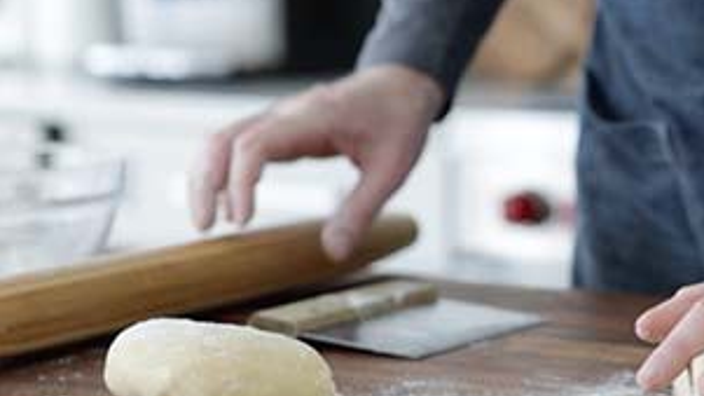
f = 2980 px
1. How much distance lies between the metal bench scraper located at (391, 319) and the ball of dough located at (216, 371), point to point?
about 0.22 m
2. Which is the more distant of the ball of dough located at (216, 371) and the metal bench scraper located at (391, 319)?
the metal bench scraper
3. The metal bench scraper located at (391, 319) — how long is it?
about 0.16 m
